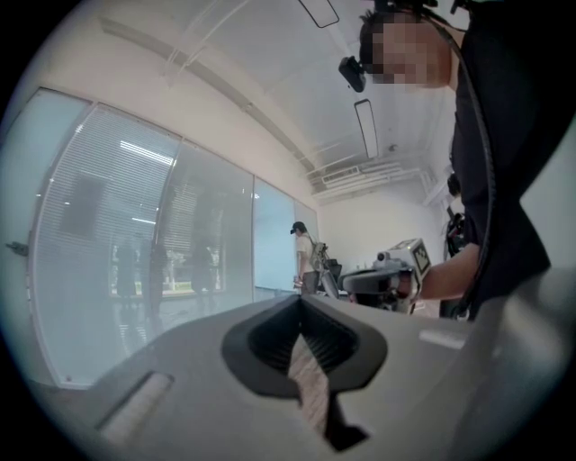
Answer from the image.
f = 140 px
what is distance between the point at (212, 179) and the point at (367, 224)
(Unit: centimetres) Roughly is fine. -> 313 cm
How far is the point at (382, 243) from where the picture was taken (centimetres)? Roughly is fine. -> 267 cm
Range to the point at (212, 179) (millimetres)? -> 1317 mm
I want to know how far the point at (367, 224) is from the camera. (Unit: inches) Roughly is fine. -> 116 in
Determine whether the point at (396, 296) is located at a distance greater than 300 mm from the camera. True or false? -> false
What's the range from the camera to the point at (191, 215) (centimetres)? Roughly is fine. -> 109 cm
